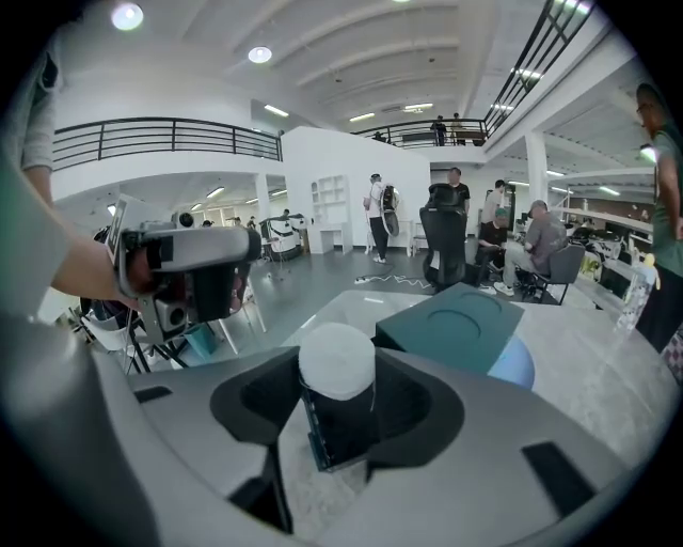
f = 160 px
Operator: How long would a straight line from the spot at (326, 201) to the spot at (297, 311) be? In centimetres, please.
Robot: Best guess: 308.3 cm.
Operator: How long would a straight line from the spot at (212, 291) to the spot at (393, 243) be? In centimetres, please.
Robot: Best guess: 379.7 cm.
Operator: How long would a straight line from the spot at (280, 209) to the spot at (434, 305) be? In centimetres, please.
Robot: Best guess: 627.2 cm.
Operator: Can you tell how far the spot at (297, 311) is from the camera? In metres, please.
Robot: The spot at (297, 311) sits about 1.765 m away.
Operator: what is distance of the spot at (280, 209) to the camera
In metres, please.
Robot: 5.579 m, roughly.
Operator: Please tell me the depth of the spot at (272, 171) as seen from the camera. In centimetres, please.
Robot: 392.6 cm or so.
